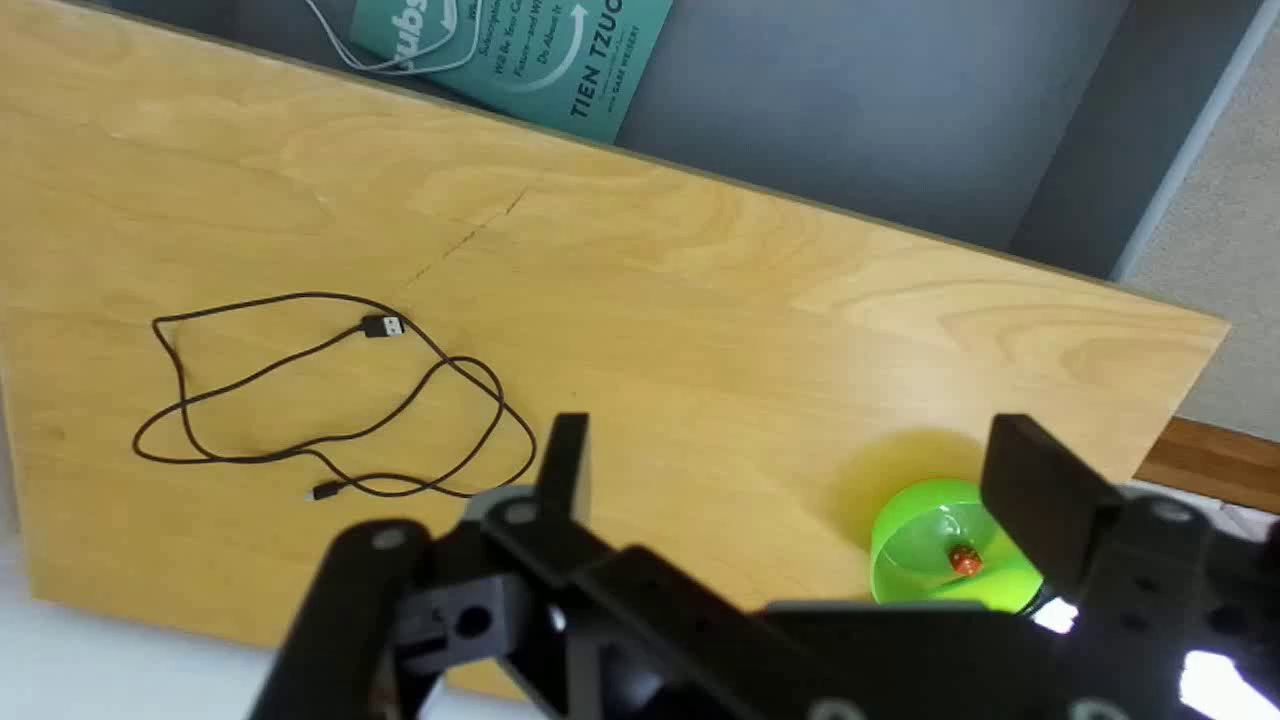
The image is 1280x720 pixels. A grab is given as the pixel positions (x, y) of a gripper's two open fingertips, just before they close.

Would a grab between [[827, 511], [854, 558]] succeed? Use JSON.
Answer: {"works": false, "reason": "blocked"}

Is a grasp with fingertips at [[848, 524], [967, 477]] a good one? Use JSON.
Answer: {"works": false, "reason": "blocked"}

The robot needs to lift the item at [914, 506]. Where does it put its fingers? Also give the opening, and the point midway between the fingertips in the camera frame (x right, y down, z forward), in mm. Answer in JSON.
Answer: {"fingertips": [[878, 478], [917, 525]], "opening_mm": 53, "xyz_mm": [184, 101, 531]}

